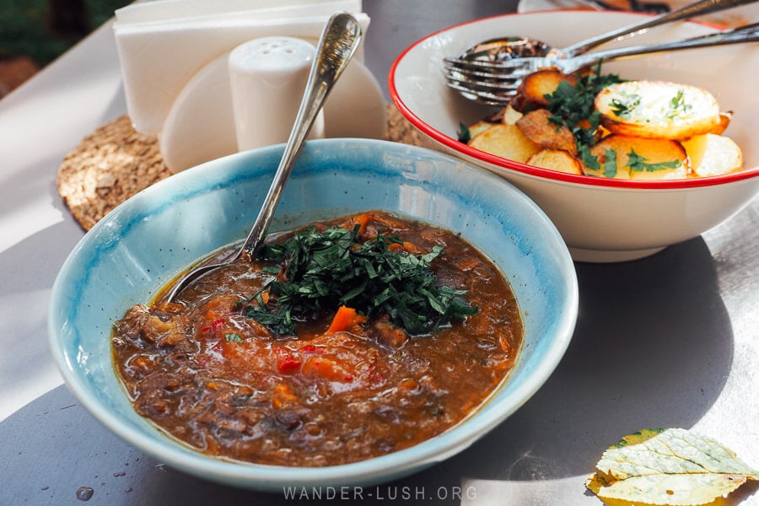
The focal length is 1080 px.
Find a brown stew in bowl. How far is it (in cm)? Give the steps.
Pixel: (325, 346)
Endpoints: (123, 383), (518, 309)
Size in the image = sqrt((518 - 123)**2 + (383 - 309)**2) = 402 px
Actual size ~ 15.1 cm
Depth = focal length * actual size / size in the image = 1080 * 15.1 / 402 = 40.6 cm
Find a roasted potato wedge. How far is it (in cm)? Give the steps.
Pixel: (657, 110)
Endpoints: (594, 103), (719, 113)
Size in the image = sqrt((719 - 594)**2 + (113 - 103)**2) = 125 px
Actual size ~ 5.6 cm
Depth = focal length * actual size / size in the image = 1080 * 5.6 / 125 = 48.4 cm
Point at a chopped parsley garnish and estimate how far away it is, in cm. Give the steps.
Pixel: (352, 283)
Endpoints: (260, 258), (465, 292)
Size in the image = sqrt((465 - 260)**2 + (292 - 258)**2) = 208 px
Actual size ~ 8.2 cm
Depth = focal length * actual size / size in the image = 1080 * 8.2 / 208 = 42.6 cm
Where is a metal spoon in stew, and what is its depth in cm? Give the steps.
Pixel: (309, 109)
Endpoints: (172, 301), (354, 18)
Size in the image = sqrt((354 - 172)**2 + (301 - 18)**2) = 336 px
Actual size ~ 15.1 cm
Depth = focal length * actual size / size in the image = 1080 * 15.1 / 336 = 48.5 cm
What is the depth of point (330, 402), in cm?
38.4
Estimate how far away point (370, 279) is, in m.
0.418
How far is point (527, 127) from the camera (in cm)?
47.5
